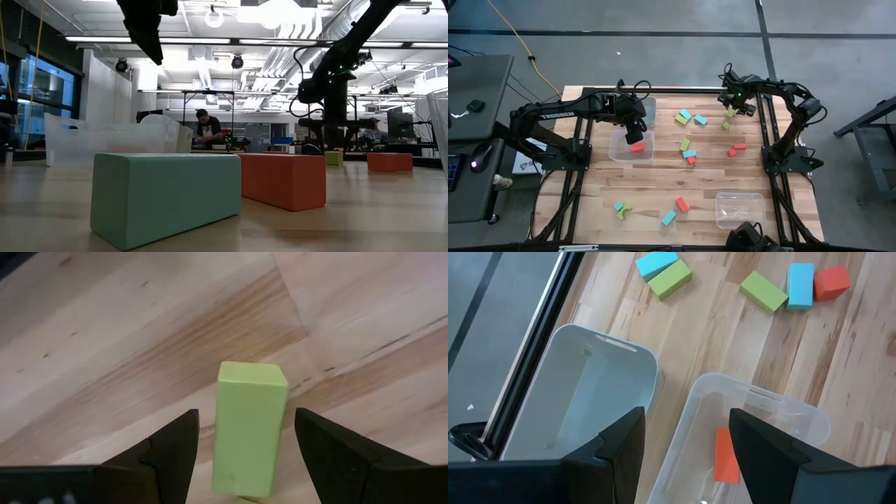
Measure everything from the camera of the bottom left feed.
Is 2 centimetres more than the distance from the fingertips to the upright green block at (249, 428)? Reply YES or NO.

YES.

